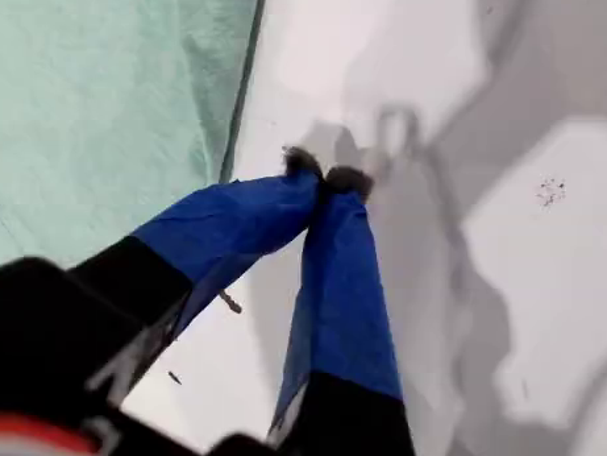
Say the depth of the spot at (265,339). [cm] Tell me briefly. The depth of the spot at (265,339) is 26.1 cm.
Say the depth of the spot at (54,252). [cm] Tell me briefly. The depth of the spot at (54,252) is 33.1 cm.
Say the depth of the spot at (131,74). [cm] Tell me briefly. The depth of the spot at (131,74) is 28.8 cm.
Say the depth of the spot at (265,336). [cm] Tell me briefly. The depth of the spot at (265,336) is 26.1 cm.
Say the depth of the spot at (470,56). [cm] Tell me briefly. The depth of the spot at (470,56) is 20.7 cm.
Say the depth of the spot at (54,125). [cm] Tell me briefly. The depth of the spot at (54,125) is 32.0 cm.
